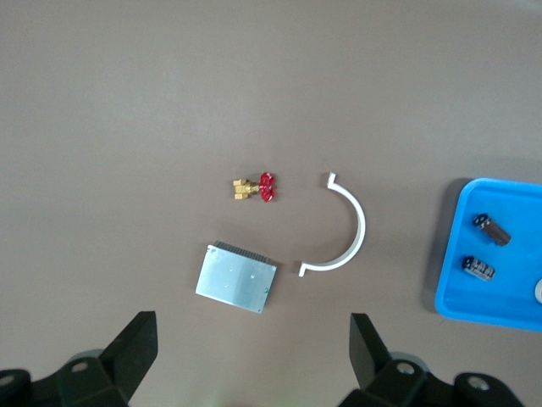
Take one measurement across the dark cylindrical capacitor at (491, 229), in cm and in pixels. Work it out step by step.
True span ≈ 6.9 cm
Endpoints: (477, 216), (506, 243)
Span in pixels = √((506 − 477)² + (243 − 216)²) = 40 px
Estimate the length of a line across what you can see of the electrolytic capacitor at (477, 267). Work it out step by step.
True span ≈ 6.1 cm
Endpoints: (463, 260), (493, 276)
Span in pixels = √((493 − 463)² + (276 − 260)²) = 34 px
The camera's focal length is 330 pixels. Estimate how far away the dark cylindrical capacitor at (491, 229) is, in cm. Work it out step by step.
Distance = focal length × true span / span in pixels = 330 × 6.9 / 40 = 56.9 cm
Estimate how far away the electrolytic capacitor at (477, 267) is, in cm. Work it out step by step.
Distance = focal length × true span / span in pixels = 330 × 6.1 / 34 = 59.2 cm
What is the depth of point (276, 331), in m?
0.660
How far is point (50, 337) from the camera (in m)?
0.687
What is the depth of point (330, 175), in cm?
57.5
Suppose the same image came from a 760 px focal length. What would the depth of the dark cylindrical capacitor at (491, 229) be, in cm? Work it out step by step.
Distance = focal length × true span / span in pixels = 760 × 6.9 / 40 = 131.1 cm
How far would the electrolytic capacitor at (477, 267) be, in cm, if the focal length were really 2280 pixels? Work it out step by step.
Distance = focal length × true span / span in pixels = 2280 × 6.1 / 34 = 409.1 cm
